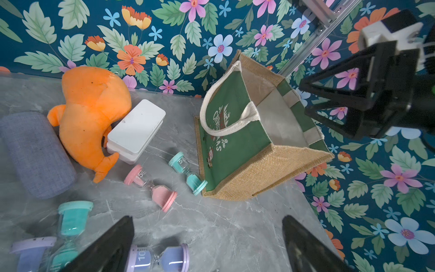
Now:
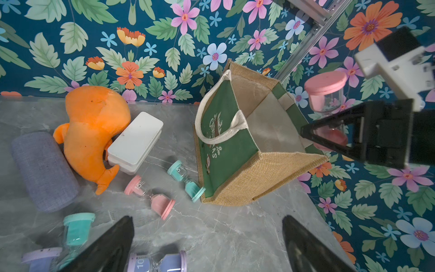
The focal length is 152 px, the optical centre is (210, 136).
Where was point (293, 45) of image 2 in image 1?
[297, 45]
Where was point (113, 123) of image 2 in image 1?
[114, 108]
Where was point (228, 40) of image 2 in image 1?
[235, 32]
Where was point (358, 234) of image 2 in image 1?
[348, 232]
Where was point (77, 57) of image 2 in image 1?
[75, 34]
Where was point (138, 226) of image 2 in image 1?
[138, 217]
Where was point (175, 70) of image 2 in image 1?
[179, 59]
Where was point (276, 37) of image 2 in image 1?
[282, 34]
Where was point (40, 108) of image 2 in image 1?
[32, 87]
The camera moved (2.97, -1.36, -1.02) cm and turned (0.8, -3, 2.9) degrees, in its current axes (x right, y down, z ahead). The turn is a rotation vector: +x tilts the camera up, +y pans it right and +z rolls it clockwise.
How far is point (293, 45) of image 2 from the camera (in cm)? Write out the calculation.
Match in image 1: (297, 45)
Lens distortion: small, but non-square pixels can throw off triangulation
Depth ≈ 57.4 cm
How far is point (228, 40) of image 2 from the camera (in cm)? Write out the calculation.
Match in image 1: (235, 32)
Lens distortion: small, but non-square pixels can throw off triangulation
Depth ≈ 46.0 cm
